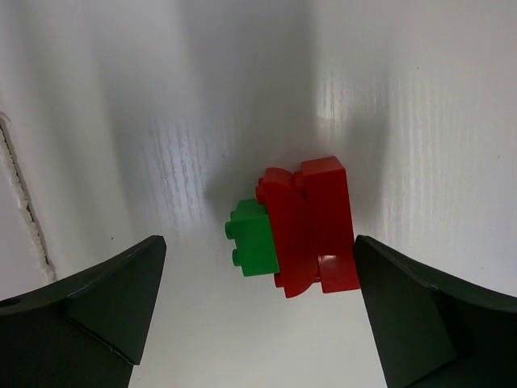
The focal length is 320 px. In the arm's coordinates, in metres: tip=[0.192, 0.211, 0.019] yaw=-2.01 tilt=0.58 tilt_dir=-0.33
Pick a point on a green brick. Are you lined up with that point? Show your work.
Green brick: pixel (254, 241)
Spot straight below the gripper: (259, 238)
Gap right in the image ~ -0.003 m
Gap up in the image ~ -0.001 m
Image right, in the arm's axes = (cos(yaw), sin(yaw)) = (cos(-2.01), sin(-2.01)) = (-0.425, -0.905)
Image up, in the arm's axes = (-sin(yaw), cos(yaw)) = (0.905, -0.425)
Move = gap right * image right + gap up * image up = -0.003 * (-0.425, -0.905) + (-0.001) * (0.905, -0.425) = (0.000, 0.003) m
New position = tip + move = (0.192, 0.211) + (0.000, 0.003) = (0.192, 0.214) m
Length of the move = sqrt(0.000**2 + 0.003**2) = 0.003 m
Lined up (within 0.02 m)? 0.003 < 0.02, so yes
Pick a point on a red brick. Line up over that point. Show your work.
Red brick: pixel (315, 219)
Spot straight below the gripper: (259, 238)
Gap right in the image ~ 0.027 m
Gap up in the image ~ 0.011 m
Image right, in the arm's axes = (cos(yaw), sin(yaw)) = (cos(-2.01), sin(-2.01)) = (-0.425, -0.905)
Image up, in the arm's axes = (-sin(yaw), cos(yaw)) = (0.905, -0.425)
Move = gap right * image right + gap up * image up = 0.027 * (-0.425, -0.905) + 0.011 * (0.905, -0.425) = (-0.002, -0.029) m
New position = tip + move = (0.192, 0.211) + (-0.002, -0.029) = (0.190, 0.182) m
Length of the move = sqrt((-0.002)**2 + (-0.029)**2) = 0.029 m
Lined up to begin with (within 0.02 m)? 0.029 >= 0.02, so no
